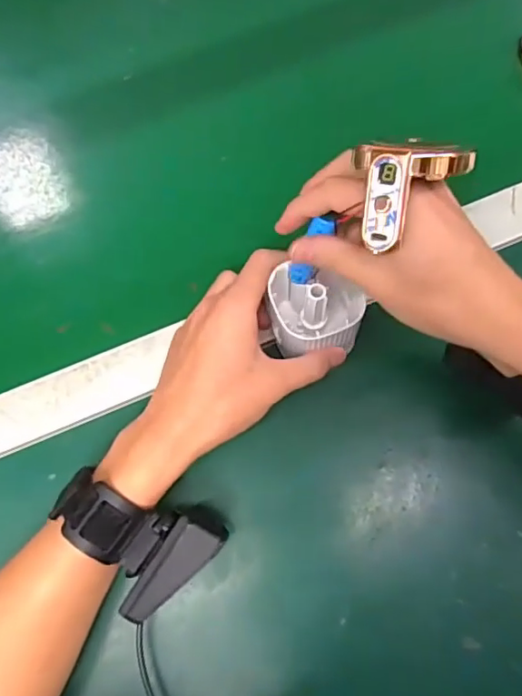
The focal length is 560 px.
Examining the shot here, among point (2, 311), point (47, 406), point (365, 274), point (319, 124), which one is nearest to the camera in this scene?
point (365, 274)

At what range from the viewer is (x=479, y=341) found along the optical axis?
28.7 cm

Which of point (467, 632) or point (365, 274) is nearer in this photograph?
point (365, 274)

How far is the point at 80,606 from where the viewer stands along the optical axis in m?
0.315

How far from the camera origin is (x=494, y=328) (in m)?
0.284

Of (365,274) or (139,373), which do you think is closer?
(365,274)

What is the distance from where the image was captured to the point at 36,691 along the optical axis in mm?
300

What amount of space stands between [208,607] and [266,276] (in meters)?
0.209

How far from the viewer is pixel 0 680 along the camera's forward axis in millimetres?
284

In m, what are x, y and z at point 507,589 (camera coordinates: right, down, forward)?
(0.155, 0.151, 0.355)

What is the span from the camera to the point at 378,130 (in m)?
0.479

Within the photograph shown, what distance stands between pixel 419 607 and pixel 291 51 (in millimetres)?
455

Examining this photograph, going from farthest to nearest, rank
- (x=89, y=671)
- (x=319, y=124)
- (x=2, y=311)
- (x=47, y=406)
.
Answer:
(x=319, y=124), (x=2, y=311), (x=47, y=406), (x=89, y=671)

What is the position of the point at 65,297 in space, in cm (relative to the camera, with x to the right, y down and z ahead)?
(-15.8, -4.1, 45.5)

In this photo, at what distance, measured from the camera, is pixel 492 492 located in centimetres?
36.8

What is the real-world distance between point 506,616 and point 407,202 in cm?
26.3

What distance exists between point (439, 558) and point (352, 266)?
7.90 inches

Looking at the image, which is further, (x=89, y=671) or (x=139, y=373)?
(x=139, y=373)

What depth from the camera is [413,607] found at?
35.3 cm

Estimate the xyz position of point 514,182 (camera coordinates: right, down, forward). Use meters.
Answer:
(0.199, -0.130, 0.441)

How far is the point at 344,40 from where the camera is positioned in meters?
0.498

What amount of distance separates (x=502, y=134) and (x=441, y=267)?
0.257 metres

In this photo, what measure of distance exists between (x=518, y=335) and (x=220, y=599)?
23.7 centimetres
